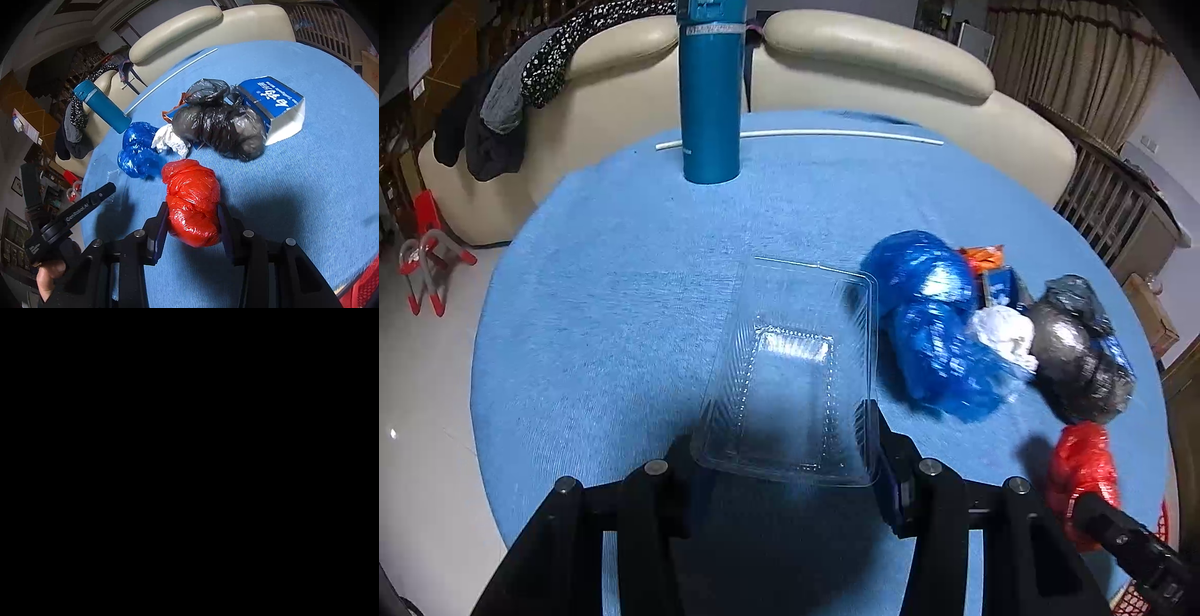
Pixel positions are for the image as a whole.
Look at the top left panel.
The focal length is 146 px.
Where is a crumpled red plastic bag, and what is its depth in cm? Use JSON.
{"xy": [192, 200], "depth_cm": 10.4}
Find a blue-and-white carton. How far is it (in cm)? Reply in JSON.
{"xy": [274, 104], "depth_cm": 12.4}
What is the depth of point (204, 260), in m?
0.119
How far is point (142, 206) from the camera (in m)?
0.200
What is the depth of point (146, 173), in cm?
20.0
